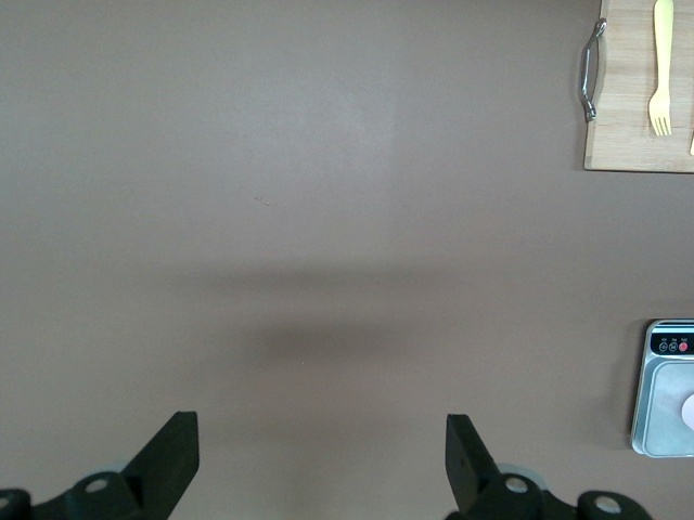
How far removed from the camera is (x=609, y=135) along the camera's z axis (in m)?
0.524

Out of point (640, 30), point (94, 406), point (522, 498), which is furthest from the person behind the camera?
point (94, 406)

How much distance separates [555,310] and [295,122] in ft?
1.390

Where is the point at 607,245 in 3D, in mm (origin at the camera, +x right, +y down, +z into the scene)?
(345, -26, 559)

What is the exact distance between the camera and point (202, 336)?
548mm

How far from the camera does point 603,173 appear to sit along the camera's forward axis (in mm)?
540

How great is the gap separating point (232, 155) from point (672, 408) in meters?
0.678

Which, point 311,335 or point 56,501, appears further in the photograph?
point 311,335

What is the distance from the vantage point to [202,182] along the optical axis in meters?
0.511

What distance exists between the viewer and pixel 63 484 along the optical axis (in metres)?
0.577

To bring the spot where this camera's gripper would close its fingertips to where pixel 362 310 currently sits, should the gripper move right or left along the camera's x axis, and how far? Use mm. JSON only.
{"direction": "right", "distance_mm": 27}

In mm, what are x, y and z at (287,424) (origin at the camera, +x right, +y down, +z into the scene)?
(-87, 221, 580)

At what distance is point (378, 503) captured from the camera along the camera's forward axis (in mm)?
615

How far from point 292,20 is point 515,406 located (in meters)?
0.585

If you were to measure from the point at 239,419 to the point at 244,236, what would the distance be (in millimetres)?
254

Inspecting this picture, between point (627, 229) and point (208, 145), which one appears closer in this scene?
point (208, 145)

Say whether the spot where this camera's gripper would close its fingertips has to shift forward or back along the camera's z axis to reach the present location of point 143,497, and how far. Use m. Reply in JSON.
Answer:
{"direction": "back", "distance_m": 0.051}

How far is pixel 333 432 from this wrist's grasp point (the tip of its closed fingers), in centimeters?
45.8

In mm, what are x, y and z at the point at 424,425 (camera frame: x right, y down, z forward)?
(105, 228, 594)

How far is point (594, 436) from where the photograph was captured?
24.24 inches

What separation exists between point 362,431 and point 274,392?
136 mm

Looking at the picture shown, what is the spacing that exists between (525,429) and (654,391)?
0.179 metres

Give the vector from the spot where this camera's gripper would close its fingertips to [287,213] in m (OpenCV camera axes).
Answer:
(-0.067, -0.126, 0.360)

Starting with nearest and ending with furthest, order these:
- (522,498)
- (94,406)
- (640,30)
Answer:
1. (522,498)
2. (640,30)
3. (94,406)

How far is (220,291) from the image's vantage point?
538 mm

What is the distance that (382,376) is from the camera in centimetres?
57.5

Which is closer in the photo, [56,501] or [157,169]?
[56,501]
